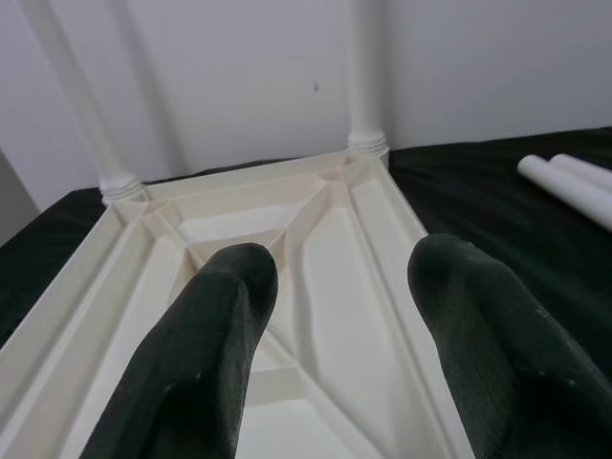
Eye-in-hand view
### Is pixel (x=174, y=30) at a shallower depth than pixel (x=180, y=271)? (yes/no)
no

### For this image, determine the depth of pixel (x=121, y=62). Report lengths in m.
about 0.513 m

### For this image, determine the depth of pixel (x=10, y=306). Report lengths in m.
about 0.370 m

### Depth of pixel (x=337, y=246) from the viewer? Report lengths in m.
about 0.381 m

